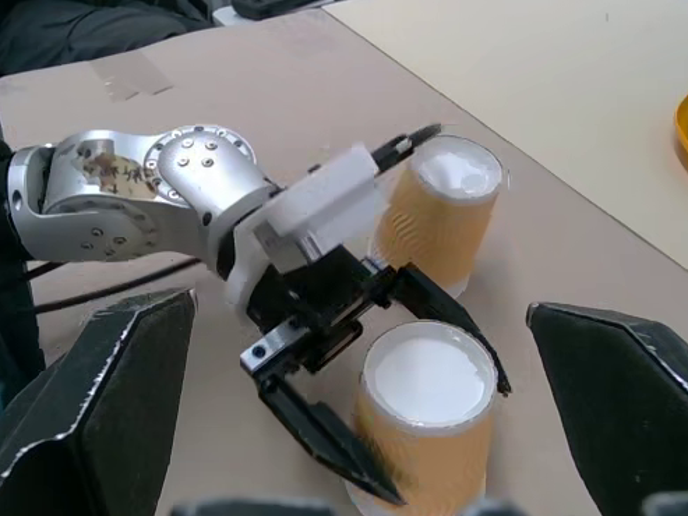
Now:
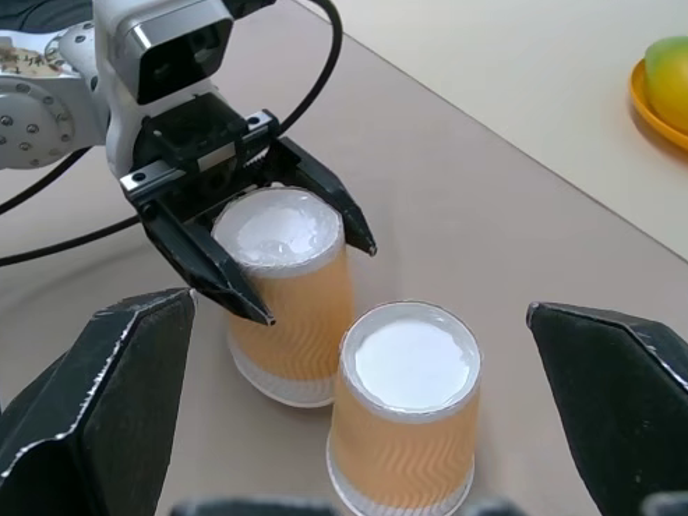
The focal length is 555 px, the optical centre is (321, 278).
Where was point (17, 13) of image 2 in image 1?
[67, 21]
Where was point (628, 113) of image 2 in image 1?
[674, 149]
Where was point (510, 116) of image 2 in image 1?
[554, 145]
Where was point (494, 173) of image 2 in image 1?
[538, 202]
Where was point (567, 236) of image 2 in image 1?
[610, 268]
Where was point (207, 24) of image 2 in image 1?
moved
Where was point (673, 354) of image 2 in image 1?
on the gripper
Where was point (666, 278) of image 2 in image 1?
out of view
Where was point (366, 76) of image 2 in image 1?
[412, 99]
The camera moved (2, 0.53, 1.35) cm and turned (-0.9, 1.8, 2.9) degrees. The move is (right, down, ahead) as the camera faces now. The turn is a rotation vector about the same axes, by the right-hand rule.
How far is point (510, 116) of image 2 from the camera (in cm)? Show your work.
Match in image 1: (554, 145)
Lens distortion: small
With the camera's turn undone = (554, 145) rotated by (0.9, -1.8, -2.9) degrees = (528, 126)
Parallax in x = 528 - 510 = 18 px
Pixels from centre = 528 - 321 = 207 px
Depth = (focal length · move right - pixels from centre · move ahead) / parallax = (555 · 2 - 207 · 1.35) / 18 = (1110 - 279.45) / 18 = 830.55 / 18 = 46.1 cm
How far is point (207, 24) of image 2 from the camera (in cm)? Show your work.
Match in image 1: it moved, so can't triangulate
Depth ≈ 20.2 cm
